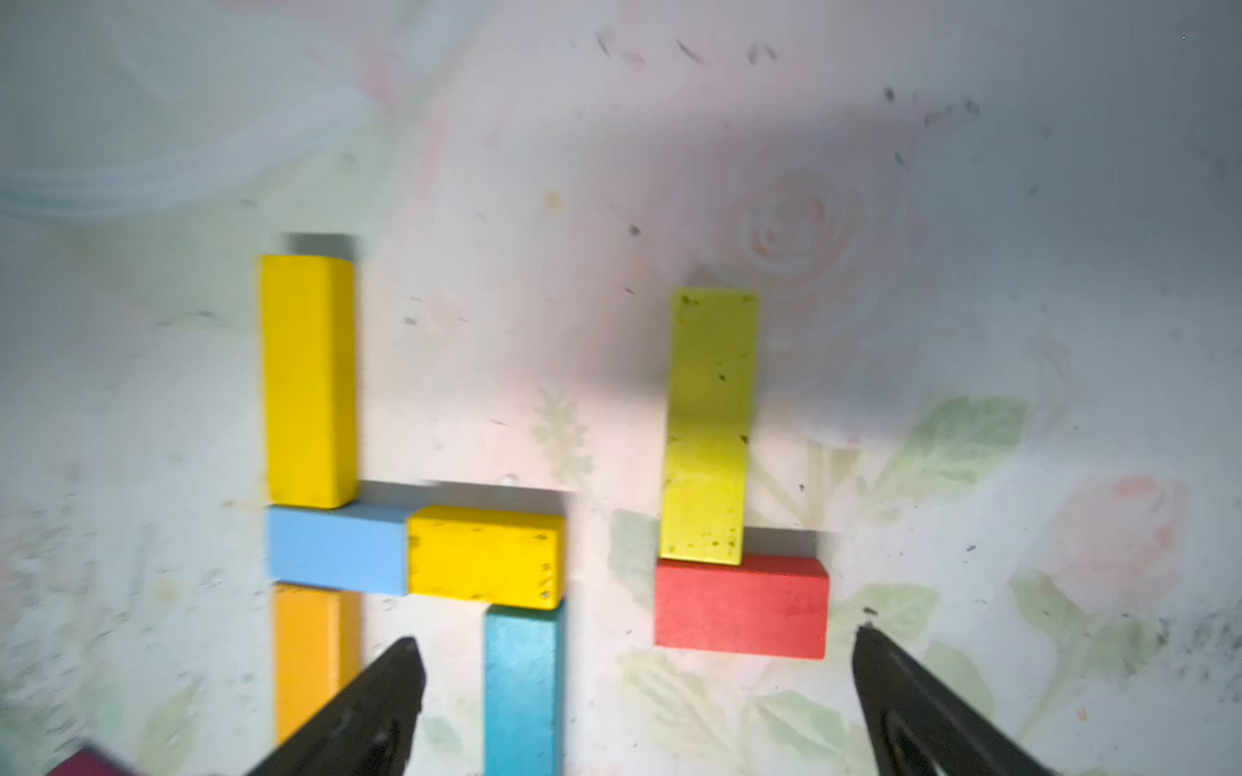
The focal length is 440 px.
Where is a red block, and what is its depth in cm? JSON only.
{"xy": [740, 605], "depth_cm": 15.4}
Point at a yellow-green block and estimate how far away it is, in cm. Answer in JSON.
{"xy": [709, 429], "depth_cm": 15.0}
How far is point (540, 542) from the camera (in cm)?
16.0
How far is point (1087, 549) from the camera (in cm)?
15.1
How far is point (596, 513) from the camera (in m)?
0.172
